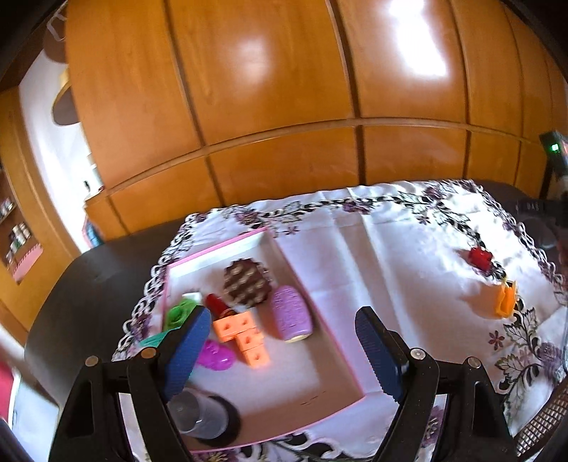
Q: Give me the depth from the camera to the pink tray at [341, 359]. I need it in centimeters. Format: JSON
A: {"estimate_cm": 18.0}
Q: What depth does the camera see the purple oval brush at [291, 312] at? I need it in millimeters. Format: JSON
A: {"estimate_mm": 224}
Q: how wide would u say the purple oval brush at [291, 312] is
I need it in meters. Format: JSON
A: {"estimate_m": 0.040}
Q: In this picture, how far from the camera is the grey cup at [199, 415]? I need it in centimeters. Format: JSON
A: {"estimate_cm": 12.0}
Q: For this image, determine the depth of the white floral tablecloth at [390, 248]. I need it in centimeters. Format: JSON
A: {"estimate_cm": 31.5}
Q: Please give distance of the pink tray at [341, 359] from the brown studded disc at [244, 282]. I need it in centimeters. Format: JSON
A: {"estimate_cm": 13.9}
